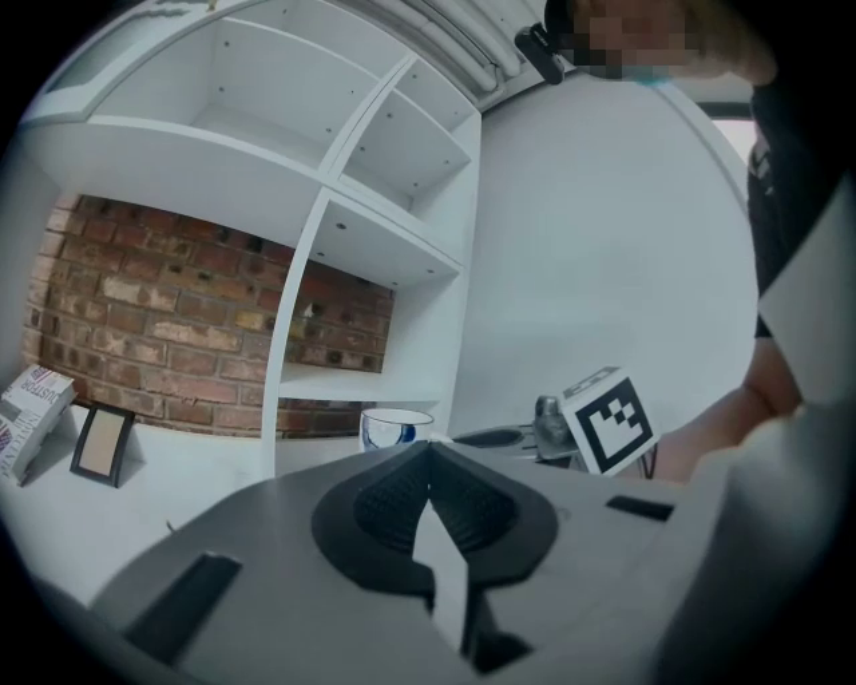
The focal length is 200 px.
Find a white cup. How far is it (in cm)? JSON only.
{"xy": [381, 427], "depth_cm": 17.1}
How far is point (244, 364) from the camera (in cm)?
37.2
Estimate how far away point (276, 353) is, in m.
0.184
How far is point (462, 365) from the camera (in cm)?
77.3
